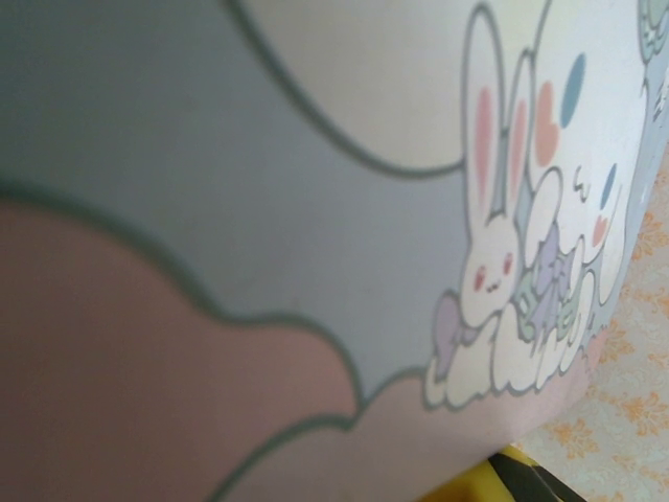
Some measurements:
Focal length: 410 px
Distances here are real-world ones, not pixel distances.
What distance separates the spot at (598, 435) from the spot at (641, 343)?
~135 millimeters
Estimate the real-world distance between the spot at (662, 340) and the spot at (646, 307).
~41 millimeters
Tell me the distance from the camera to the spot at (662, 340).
~496 millimeters
